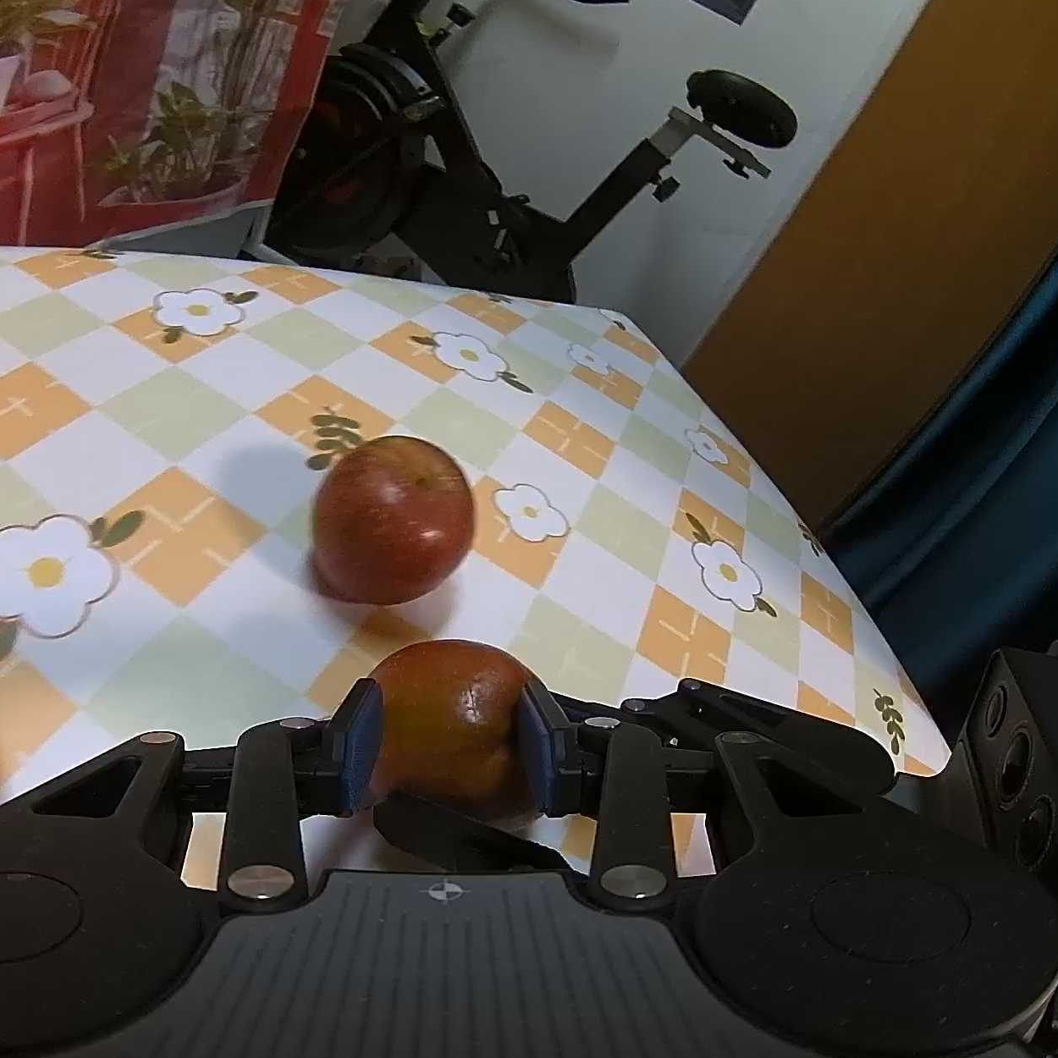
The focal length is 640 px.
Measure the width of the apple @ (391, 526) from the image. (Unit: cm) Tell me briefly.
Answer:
I'd estimate 6.0cm.
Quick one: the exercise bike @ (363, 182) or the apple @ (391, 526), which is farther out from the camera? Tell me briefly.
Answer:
The exercise bike, it's more distant.
